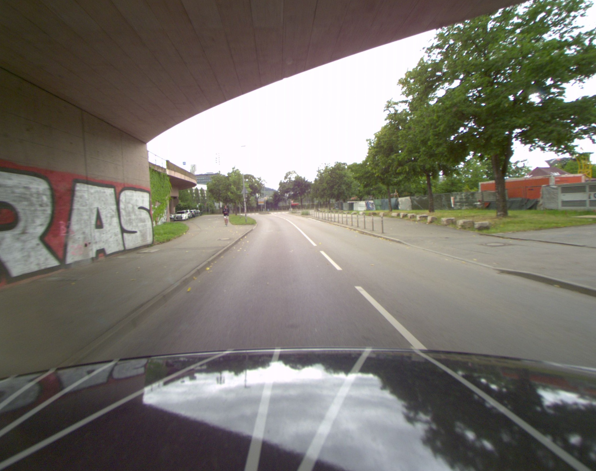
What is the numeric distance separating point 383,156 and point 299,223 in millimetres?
9992

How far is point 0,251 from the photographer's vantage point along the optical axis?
4934mm

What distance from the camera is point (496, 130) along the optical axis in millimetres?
12176

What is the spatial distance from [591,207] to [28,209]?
24.0 meters

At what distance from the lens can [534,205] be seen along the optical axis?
2122 centimetres

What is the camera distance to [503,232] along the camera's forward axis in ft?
39.0

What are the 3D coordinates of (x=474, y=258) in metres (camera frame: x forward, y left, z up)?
(8.30, -5.04, -0.61)

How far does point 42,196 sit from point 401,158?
56.5 feet

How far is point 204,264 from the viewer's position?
7.77 meters

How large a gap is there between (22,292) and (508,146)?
68.1ft

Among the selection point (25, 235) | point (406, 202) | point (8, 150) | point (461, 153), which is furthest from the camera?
point (406, 202)

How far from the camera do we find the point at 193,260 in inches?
329

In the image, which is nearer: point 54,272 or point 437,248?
point 54,272

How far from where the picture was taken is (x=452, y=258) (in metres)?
8.48

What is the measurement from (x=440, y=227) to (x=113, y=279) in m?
15.4

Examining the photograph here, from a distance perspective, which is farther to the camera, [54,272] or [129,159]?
[129,159]

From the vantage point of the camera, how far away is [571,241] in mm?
9404

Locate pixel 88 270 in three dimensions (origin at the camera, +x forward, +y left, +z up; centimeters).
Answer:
(726, 595, -99)

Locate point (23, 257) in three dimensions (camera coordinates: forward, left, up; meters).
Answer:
(5.41, 5.93, -0.47)

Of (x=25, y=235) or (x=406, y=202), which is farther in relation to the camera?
(x=406, y=202)

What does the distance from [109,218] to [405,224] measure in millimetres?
17255

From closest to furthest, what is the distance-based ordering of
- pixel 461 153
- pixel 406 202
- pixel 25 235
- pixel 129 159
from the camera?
pixel 25 235
pixel 129 159
pixel 461 153
pixel 406 202

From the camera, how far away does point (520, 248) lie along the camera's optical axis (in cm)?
918
